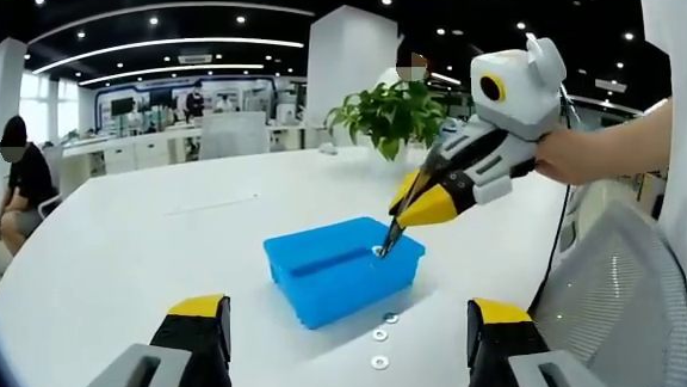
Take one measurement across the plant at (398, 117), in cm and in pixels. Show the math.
Real size ≈ 32.2 cm
Edges: (349, 134), (438, 104)
Size in pixels = √((438 − 349)² + (134 − 104)²) = 94 px
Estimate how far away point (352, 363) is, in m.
0.183
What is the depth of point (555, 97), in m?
0.145
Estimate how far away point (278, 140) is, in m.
3.510
